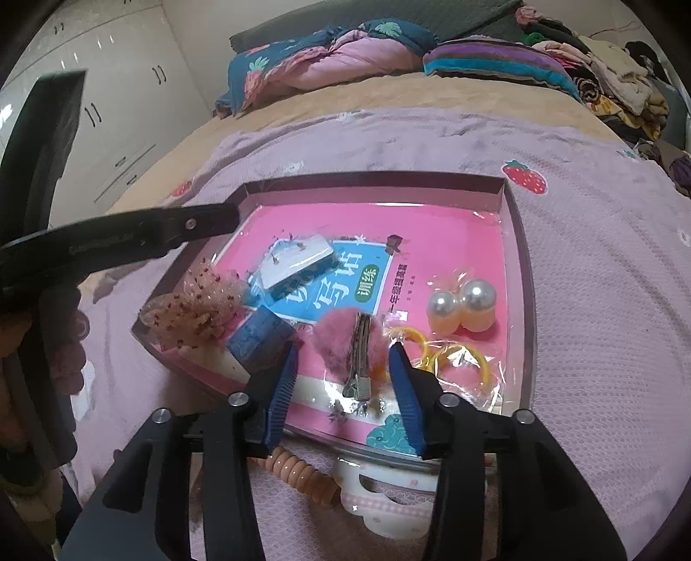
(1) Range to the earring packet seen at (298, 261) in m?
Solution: The estimated depth of the earring packet seen at (298, 261) from the camera is 0.219 m.
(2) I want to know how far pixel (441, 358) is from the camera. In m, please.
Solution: Measured from the camera, pixel (441, 358) is 0.139 m away.
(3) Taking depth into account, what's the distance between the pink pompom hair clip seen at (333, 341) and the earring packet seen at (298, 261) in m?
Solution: The earring packet seen at (298, 261) lies at a distance from the pink pompom hair clip seen at (333, 341) of about 0.102 m.
